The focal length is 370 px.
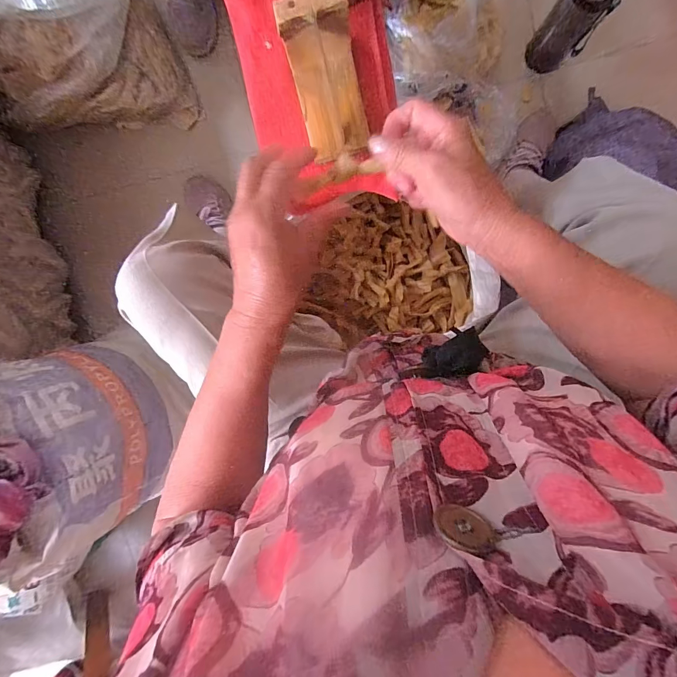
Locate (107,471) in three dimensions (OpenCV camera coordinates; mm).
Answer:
(-330, 189, 543)

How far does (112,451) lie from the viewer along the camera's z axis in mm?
548

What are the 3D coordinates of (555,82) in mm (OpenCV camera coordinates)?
(435, -512, 706)

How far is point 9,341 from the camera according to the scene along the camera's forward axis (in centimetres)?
61.9

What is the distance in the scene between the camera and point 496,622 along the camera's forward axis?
14.8 cm

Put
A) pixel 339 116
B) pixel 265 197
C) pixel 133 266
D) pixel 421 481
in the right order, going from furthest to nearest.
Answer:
pixel 133 266 > pixel 339 116 > pixel 265 197 > pixel 421 481

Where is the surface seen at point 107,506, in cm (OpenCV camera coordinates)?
(-33.9, 24.7, 56.0)

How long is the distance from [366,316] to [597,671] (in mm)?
518

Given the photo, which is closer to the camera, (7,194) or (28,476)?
(28,476)

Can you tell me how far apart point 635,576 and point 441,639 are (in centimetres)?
8.1

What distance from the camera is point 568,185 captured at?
53.9 cm

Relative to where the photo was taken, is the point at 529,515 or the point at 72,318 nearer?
the point at 529,515

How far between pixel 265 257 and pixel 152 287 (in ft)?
0.591

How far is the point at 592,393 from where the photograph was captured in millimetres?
251

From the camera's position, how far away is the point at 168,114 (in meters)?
0.755

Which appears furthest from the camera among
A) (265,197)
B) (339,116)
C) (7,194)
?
(7,194)

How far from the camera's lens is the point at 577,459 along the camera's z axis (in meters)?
0.199

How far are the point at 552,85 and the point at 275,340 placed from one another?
813 millimetres

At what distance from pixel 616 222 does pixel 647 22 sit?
83.0cm

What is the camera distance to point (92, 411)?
1.762ft

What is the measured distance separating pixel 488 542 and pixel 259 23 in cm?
46.5

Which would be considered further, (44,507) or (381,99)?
(44,507)

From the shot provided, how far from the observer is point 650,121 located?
0.592 meters
